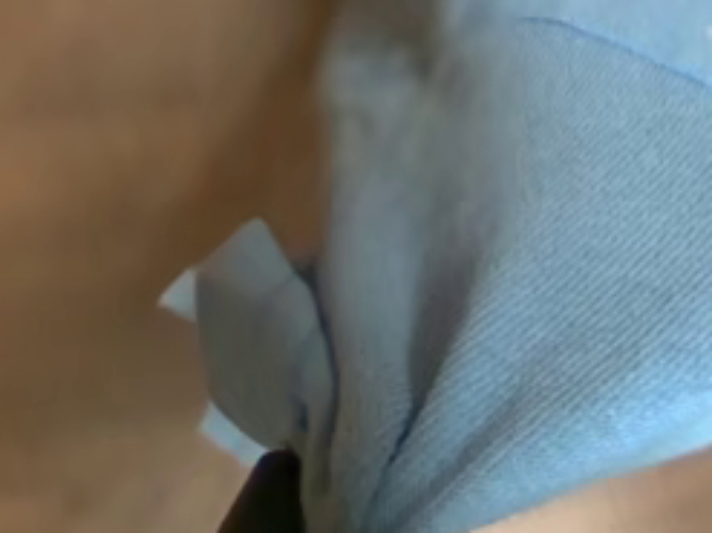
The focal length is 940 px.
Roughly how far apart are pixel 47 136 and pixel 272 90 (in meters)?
0.097

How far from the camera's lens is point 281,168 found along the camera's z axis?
0.394m

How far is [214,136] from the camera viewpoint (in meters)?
0.390

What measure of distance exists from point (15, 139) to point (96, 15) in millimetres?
62

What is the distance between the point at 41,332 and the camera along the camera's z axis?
40.5 centimetres

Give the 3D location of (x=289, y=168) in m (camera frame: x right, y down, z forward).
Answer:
(-0.028, -0.042, 0.394)

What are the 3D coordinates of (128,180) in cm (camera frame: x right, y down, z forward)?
(-9.6, -3.7, 39.3)

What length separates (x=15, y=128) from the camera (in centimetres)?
38.6

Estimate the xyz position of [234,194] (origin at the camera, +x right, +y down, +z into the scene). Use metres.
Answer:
(-0.052, -0.031, 0.396)

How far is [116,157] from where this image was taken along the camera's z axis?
1.281 feet

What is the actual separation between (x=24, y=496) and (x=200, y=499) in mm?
77

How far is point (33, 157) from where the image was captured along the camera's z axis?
0.389m

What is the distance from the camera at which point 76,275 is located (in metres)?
0.401

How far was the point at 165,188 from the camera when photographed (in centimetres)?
39.4

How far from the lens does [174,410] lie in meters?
0.416
